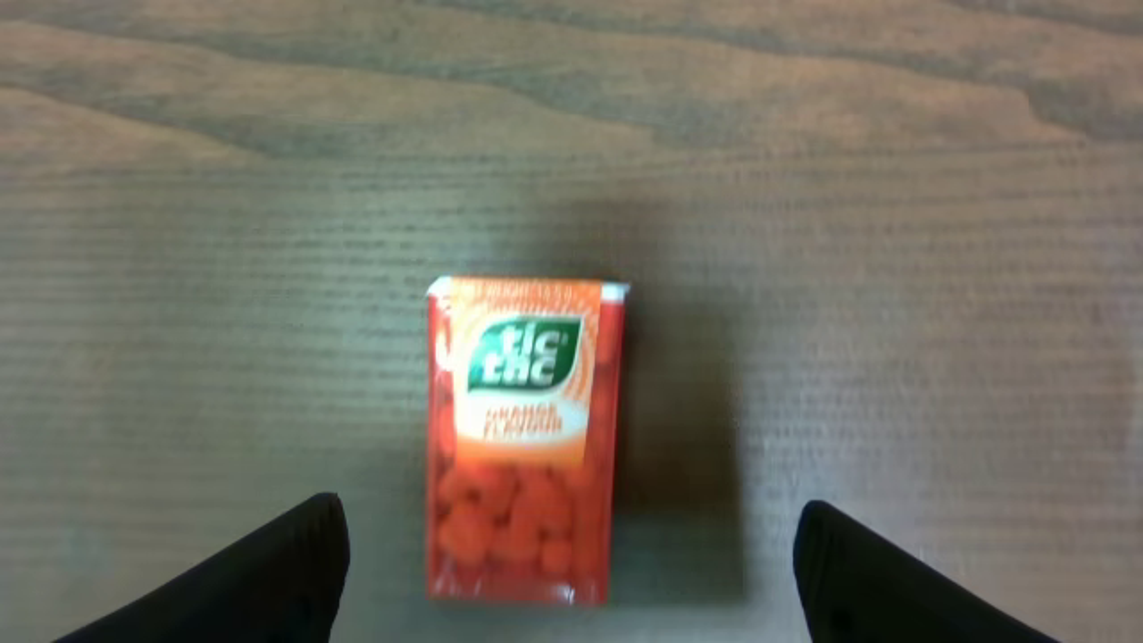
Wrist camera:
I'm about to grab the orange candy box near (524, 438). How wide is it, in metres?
0.036

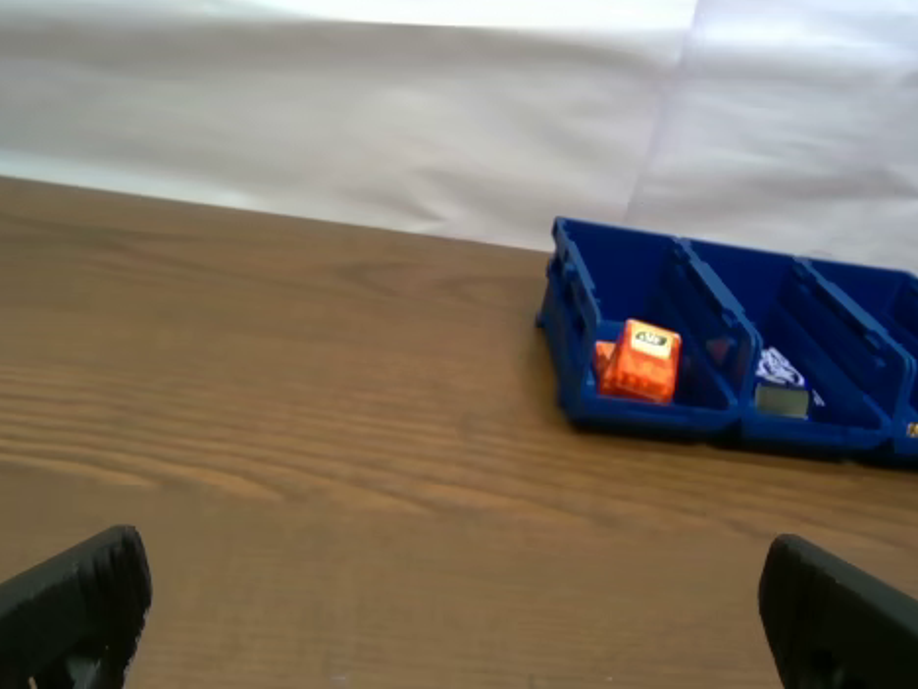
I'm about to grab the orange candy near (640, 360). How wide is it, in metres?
0.040

